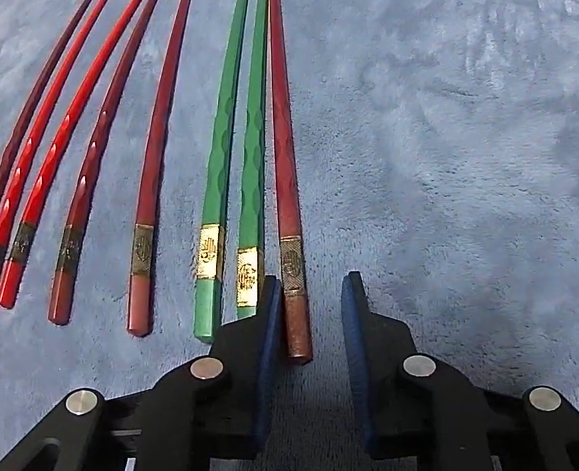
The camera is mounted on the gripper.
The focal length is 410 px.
<question>Between the surface at (280, 52) and the surface at (528, 128), which is further from where the shot was taken?</question>
<answer>Farther: the surface at (280, 52)</answer>
<question>Need depth of the surface at (309, 106) from the camera.</question>
<answer>Looks like 6.3 inches.</answer>
<question>Which is the more faraway one, the surface at (524, 406) or the surface at (82, 15)?</question>
<answer>The surface at (82, 15) is further.</answer>
<question>What depth would a depth sensor at the camera report for the surface at (318, 58)?</question>
<answer>6.7 inches from the camera.</answer>
